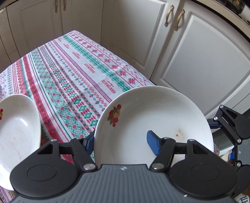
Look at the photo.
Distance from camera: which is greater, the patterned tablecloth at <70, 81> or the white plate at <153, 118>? the patterned tablecloth
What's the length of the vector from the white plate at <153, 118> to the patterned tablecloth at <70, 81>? 18.5 centimeters
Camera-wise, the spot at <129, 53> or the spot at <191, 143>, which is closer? the spot at <191, 143>
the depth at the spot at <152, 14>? 52.2 centimeters
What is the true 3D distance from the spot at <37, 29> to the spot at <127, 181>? 94.3 centimeters
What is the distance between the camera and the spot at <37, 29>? 50.8 centimeters
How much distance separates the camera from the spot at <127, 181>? 5.0 centimeters
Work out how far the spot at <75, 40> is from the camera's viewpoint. 31.7 centimeters
